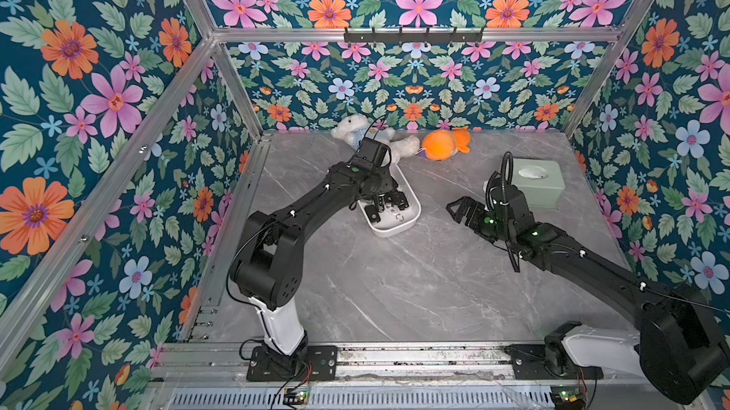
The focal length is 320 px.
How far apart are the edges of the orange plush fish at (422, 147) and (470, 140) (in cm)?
18.3
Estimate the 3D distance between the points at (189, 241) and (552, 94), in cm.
123.0
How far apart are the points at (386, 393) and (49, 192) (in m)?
0.74
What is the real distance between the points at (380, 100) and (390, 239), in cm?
49.6
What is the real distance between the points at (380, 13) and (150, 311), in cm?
94.2
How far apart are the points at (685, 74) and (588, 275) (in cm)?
59.2
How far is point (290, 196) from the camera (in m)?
1.05
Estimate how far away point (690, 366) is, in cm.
40.8
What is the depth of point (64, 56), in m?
0.56
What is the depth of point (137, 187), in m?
0.71
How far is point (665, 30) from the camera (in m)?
0.82
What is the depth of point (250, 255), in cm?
48.9
